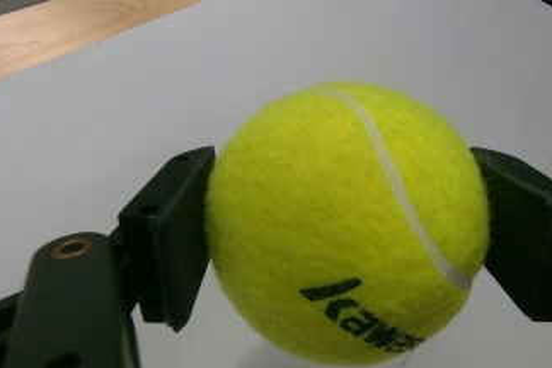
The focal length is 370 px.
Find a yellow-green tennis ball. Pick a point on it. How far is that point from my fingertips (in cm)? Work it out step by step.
Where the fingertips would meet: at (333, 188), depth ~ 10.8 cm
Yellow-green tennis ball: at (348, 201), depth ~ 7.3 cm
Ahead = object depth - fingertip depth = 7.3 - 10.8 = -3.5 cm
Right of the fingertips ~ 0.1 cm
Down from the fingertips ~ 0.4 cm
Straight-line distance = sqrt(ahead**2 + right**2 + down**2) = sqrt((-3.5)**2 + 0.1**2 + 0.4**2) = 3.5 cm
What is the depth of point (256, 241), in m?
0.080
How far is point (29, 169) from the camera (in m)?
0.212
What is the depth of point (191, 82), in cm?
26.5
